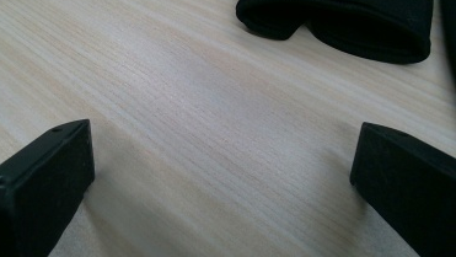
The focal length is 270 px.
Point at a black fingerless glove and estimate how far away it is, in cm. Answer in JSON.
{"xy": [363, 1], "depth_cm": 10.8}
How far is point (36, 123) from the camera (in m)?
0.107
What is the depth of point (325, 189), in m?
0.095
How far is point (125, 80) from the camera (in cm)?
11.6
